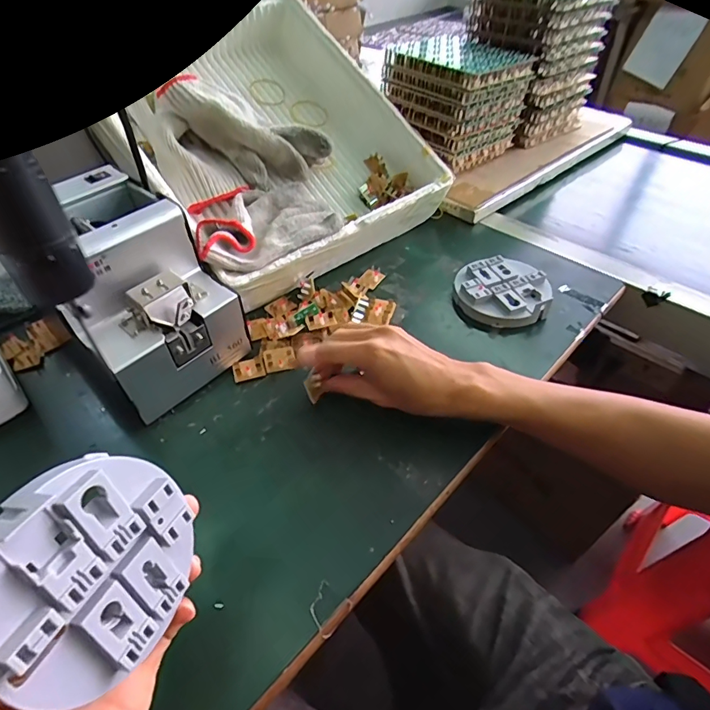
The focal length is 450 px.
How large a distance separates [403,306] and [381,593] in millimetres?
335

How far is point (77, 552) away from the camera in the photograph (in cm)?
19.5

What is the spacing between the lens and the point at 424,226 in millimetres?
628

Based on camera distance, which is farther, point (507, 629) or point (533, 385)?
point (507, 629)

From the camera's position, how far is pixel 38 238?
0.211 metres

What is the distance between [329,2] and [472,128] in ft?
1.336

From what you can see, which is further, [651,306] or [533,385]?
[651,306]

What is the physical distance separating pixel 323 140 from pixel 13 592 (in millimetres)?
525

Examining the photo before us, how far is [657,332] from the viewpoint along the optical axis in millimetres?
547

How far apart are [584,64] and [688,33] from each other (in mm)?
1146

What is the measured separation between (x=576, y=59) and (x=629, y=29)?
1.469m

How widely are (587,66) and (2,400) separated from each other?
0.879 m

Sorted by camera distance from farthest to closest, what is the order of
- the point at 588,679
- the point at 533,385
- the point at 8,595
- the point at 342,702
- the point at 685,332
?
the point at 342,702
the point at 685,332
the point at 588,679
the point at 533,385
the point at 8,595

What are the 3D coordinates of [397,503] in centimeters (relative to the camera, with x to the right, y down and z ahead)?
(4.1, 14.3, 43.7)

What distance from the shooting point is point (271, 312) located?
49.7 centimetres

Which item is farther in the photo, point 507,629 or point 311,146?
point 311,146

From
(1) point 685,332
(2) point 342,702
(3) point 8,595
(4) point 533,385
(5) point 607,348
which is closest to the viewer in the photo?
(3) point 8,595

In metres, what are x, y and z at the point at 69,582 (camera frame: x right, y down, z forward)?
(-0.120, 0.096, 0.190)

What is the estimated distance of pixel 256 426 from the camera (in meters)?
0.404

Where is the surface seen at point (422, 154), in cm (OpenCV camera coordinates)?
(8.5, -25.5, 57.4)

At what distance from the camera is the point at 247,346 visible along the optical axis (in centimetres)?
45.3

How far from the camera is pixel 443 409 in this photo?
375 millimetres

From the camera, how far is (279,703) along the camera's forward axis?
47.5cm
